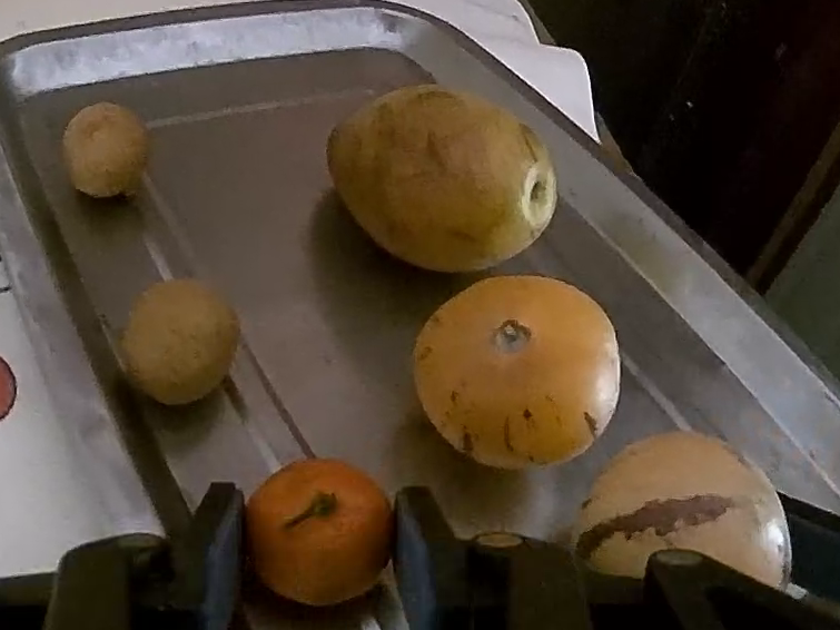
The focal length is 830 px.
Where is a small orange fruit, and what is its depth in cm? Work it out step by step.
Location: (314, 521)
Edges: (318, 459), (318, 604)
Span in the image = 604 - 459 = 145 px
Actual span ~ 2.7 cm
Depth = focal length * actual span / span in the image = 830 * 2.7 / 145 = 15.5 cm
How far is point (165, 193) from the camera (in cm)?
24.6
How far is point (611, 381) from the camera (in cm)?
17.7
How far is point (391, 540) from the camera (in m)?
0.147
